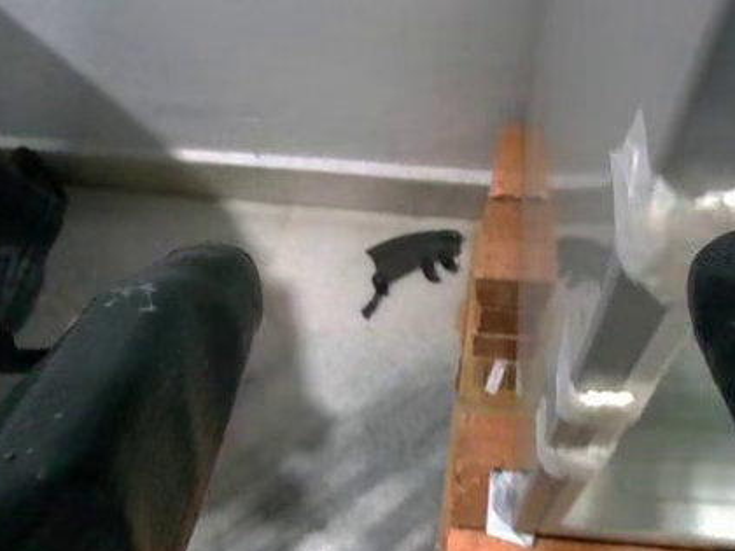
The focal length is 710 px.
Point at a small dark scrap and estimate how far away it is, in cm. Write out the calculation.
Location: (415, 251)
Edges: (371, 282), (460, 234)
Apparent span = √((460 - 371)² + (282 - 234)²) = 101 px
True span ≈ 13.0 cm
Distance = focal length × true span / apparent span = 710 × 13.0 / 101 = 91.4 cm
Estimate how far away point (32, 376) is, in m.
0.065
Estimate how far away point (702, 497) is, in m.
0.530
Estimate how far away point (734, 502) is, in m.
0.528
